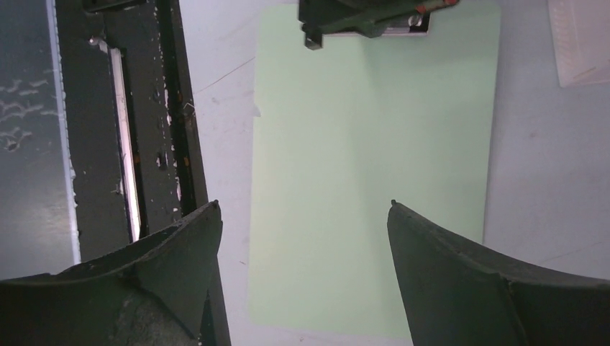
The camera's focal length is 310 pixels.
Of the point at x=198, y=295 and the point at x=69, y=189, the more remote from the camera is the point at x=69, y=189.
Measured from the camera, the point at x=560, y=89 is 11 inches away.
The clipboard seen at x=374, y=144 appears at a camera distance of 12 inches.
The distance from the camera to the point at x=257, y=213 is 12 inches.
